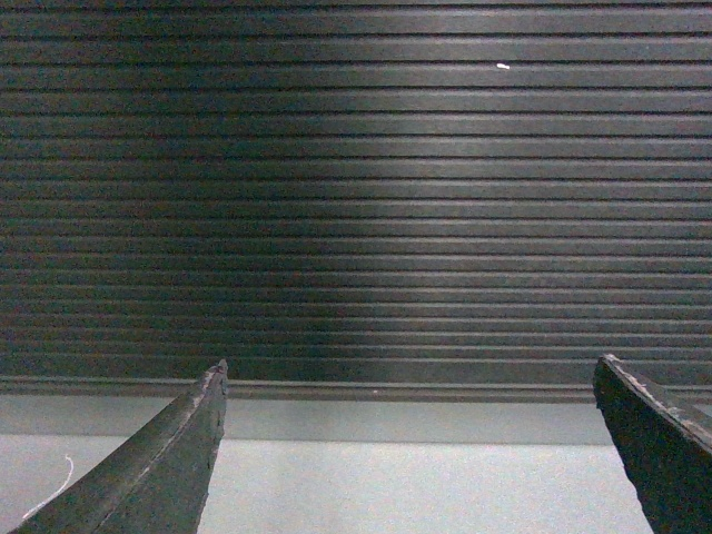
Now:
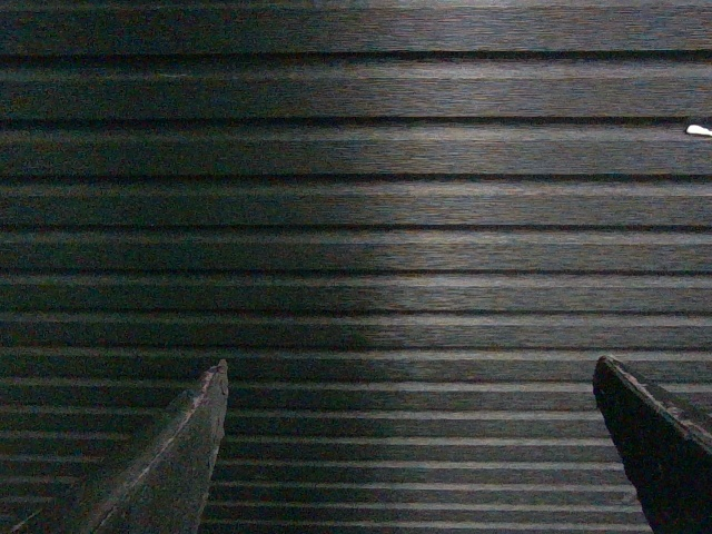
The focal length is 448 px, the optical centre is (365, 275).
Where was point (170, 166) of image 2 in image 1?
[260, 108]
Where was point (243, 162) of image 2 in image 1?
[296, 105]
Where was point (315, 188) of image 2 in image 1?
[331, 119]
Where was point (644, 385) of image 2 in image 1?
on the gripper
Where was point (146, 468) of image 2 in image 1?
on the gripper
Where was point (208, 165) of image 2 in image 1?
[279, 107]
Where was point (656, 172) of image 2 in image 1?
[497, 107]
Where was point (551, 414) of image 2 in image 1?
[464, 254]
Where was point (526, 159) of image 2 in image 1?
[433, 101]
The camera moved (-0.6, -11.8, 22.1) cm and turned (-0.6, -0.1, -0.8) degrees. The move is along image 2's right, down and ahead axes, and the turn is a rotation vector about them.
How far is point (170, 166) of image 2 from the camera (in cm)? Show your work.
Same point in image 1: (260, 108)
Lens distortion: small
Without the rotation = (260, 108) rotated by (0.6, 0.1, 0.8) degrees = (263, 101)
Disparity in x = 263 − 170 = 93 px
Pixels from centre = 263 − 365 = -102 px
Depth = (focal length × move right − pixels from centre × move ahead) ÷ disparity = (448 × (-0.6) − (-102) × 22.1) ÷ 93 = (-268.8 − (-2254.2)) ÷ 93 = 1985.4 ÷ 93 = 21.3 cm
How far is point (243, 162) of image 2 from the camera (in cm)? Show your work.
Same point in image 1: (296, 105)
Lens distortion: small
Without the rotation = (296, 105) rotated by (0.6, 0.1, 0.8) degrees = (299, 99)
Disparity in y = 99 − 162 = -63 px
Pixels from centre = 99 − 275 = -176 px
Depth = (focal length × move down − pixels from centre × move ahead) ÷ disparity = (448 × (-11.8) − (-176) × 22.1) ÷ (-63) = (-5286.4 − (-3889.6)) ÷ (-63) = -1396.8 ÷ (-63) = 22.2 cm
